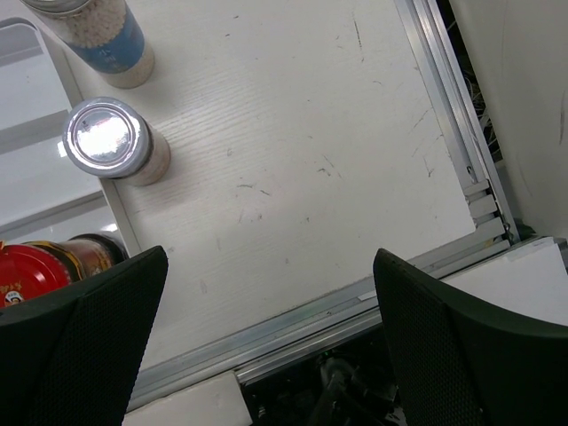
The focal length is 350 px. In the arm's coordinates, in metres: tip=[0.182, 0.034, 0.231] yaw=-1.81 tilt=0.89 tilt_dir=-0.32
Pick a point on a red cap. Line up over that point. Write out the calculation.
Red cap: at (32, 272)
Where the gripper would land: (259, 234)
Gap right in the picture ≈ -0.147 m
Gap up in the picture ≈ -0.018 m
Picture right, in the arm's axes = (cos(yaw), sin(yaw)) = (cos(-1.81), sin(-1.81)) = (-0.237, -0.972)
Picture up, in the arm's axes = (-sin(yaw), cos(yaw)) = (0.972, -0.237)
Move = gap right · picture right + gap up · picture up = -0.147 · (-0.237, -0.972) + (-0.018) · (0.972, -0.237) = (0.017, 0.147) m
New position = tip + move = (0.182, 0.034) + (0.017, 0.147) = (0.199, 0.181) m
Length of the move = √(0.017² + 0.147²) = 0.148 m
Lined up before moving (within 0.02 m)? 0.148 ≥ 0.02, so no
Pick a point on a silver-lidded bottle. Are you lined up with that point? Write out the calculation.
Silver-lidded bottle: at (109, 141)
Where the gripper would land: (259, 234)
Gap right in the picture ≈ -0.117 m
Gap up in the picture ≈ 0.075 m
Picture right, in the arm's axes = (cos(yaw), sin(yaw)) = (cos(-1.81), sin(-1.81)) = (-0.237, -0.972)
Picture up, in the arm's axes = (-sin(yaw), cos(yaw)) = (0.972, -0.237)
Move = gap right · picture right + gap up · picture up = -0.117 · (-0.237, -0.972) + 0.075 · (0.972, -0.237) = (0.101, 0.096) m
New position = tip + move = (0.182, 0.034) + (0.101, 0.096) = (0.283, 0.130) m
Length of the move = √(0.101² + 0.096²) = 0.139 m
Lined up (within 0.02 m)? 0.139 ≥ 0.02, so no
